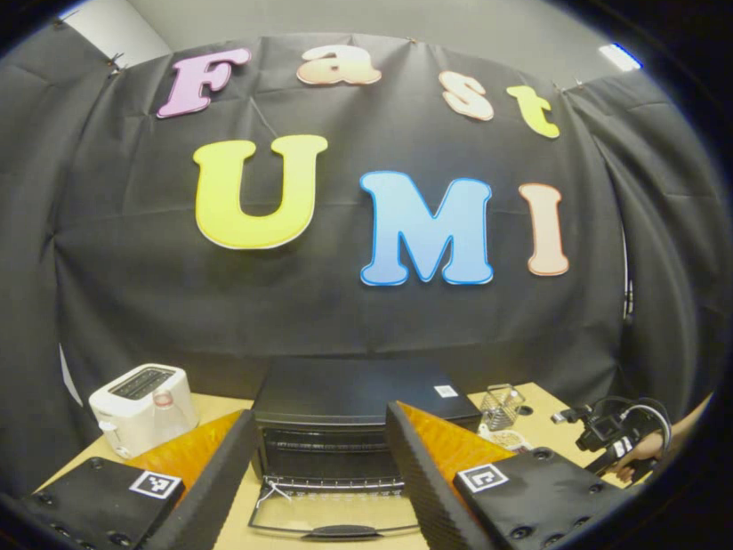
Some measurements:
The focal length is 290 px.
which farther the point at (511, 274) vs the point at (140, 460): The point at (511, 274)
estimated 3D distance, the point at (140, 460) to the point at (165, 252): 672 millimetres
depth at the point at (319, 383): 439 millimetres
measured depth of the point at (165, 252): 568 millimetres
